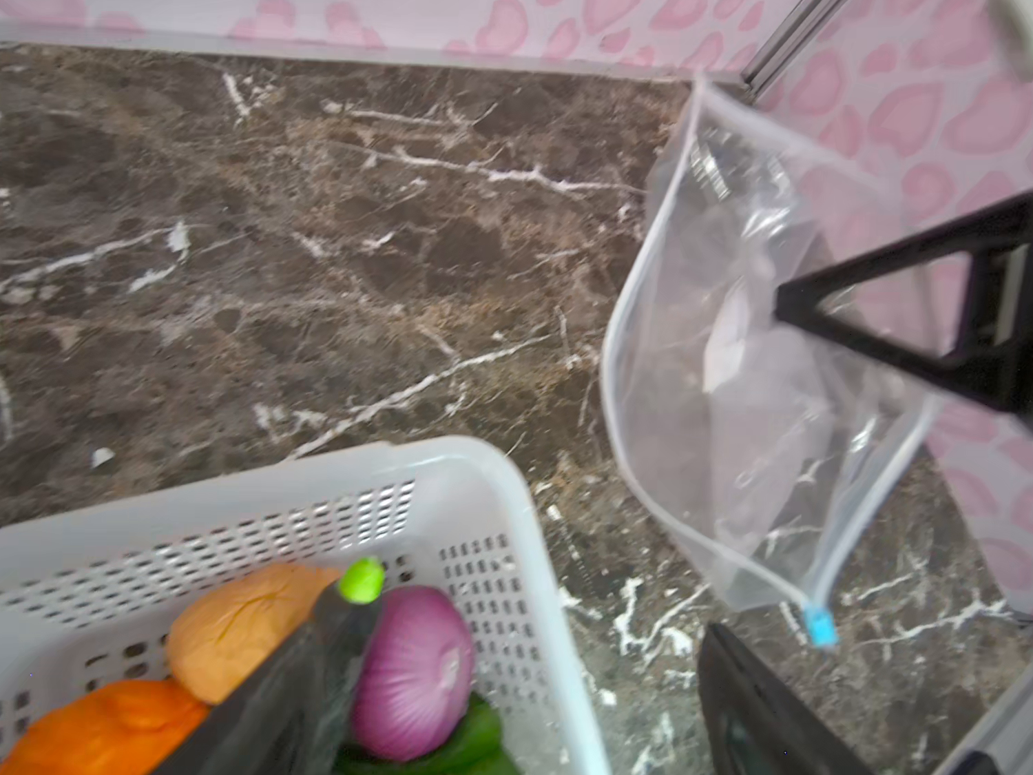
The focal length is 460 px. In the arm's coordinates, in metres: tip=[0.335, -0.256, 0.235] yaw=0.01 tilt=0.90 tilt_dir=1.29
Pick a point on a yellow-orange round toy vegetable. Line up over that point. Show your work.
Yellow-orange round toy vegetable: at (238, 622)
Where the gripper would land: (397, 613)
Offset right in the image ≈ -0.071 m
Offset up in the image ≈ -0.002 m
Image right, in the arm's axes = (cos(yaw), sin(yaw)) = (cos(0.01), sin(0.01)) = (1.000, 0.010)
Image up, in the arm's axes = (-sin(yaw), cos(yaw)) = (-0.010, 1.000)
Move = offset right × image right + offset up × image up = -0.071 × (1.000, 0.010) + (-0.002) × (-0.010, 1.000) = (-0.071, -0.003) m
Goal = tip + move = (0.335, -0.256) + (-0.071, -0.003) = (0.264, -0.259) m
Length of the move = √((-0.071)² + (-0.003)²) = 0.071 m
Lined up to begin with (within 0.02 m)? 0.071 ≥ 0.02, so no
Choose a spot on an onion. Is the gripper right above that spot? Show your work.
Onion: at (412, 691)
Where the gripper would land: (397, 613)
Offset right in the image ≈ 0.010 m
Offset up in the image ≈ -0.032 m
Image right, in the arm's axes = (cos(yaw), sin(yaw)) = (cos(0.01), sin(0.01)) = (1.000, 0.010)
Image up, in the arm's axes = (-sin(yaw), cos(yaw)) = (-0.010, 1.000)
Move = offset right × image right + offset up × image up = 0.010 × (1.000, 0.010) + (-0.032) × (-0.010, 1.000) = (0.010, -0.032) m
Goal = tip + move = (0.335, -0.256) + (0.010, -0.032) = (0.345, -0.288) m
Length of the move = √(0.010² + (-0.032)²) = 0.034 m
Lined up (within 0.02 m)? 0.034 ≥ 0.02, so no
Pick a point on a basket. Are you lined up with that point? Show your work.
Basket: at (32, 616)
Where the gripper would land: (397, 613)
Offset right in the image ≈ -0.154 m
Offset up in the image ≈ 0.002 m
Image right, in the arm's axes = (cos(yaw), sin(yaw)) = (cos(0.01), sin(0.01)) = (1.000, 0.010)
Image up, in the arm's axes = (-sin(yaw), cos(yaw)) = (-0.010, 1.000)
Move = offset right × image right + offset up × image up = -0.154 × (1.000, 0.010) + 0.002 × (-0.010, 1.000) = (-0.154, 0.000) m
Goal = tip + move = (0.335, -0.256) + (-0.154, 0.000) = (0.181, -0.256) m
Length of the move = √((-0.154)² + 0.000²) = 0.154 m
Lined up (within 0.02 m)? 0.154 ≥ 0.02, so no
